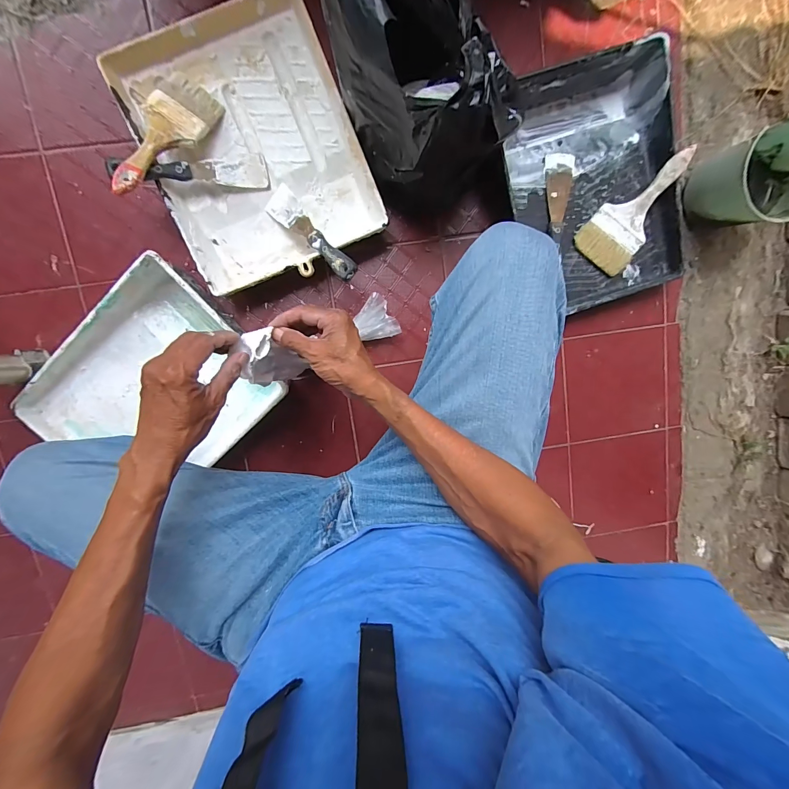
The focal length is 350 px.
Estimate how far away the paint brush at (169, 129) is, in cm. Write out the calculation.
Edges: (183, 77), (116, 194)
Real size across the view ~ 18.5 cm
Size in the image = sqrt((183 - 116)**2 + (194 - 77)**2) = 135 px
Depth = focal length * real size / size in the image = 350 * 18.5 / 135 = 48.0 cm
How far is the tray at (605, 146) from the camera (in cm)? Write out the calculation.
Edges: (586, 56), (600, 306)
Real size across the view ~ 41.0 cm
Size in the image = sqrt((600 - 586)**2 + (306 - 56)**2) = 250 px
Depth = focal length * real size / size in the image = 350 * 41.0 / 250 = 57.4 cm
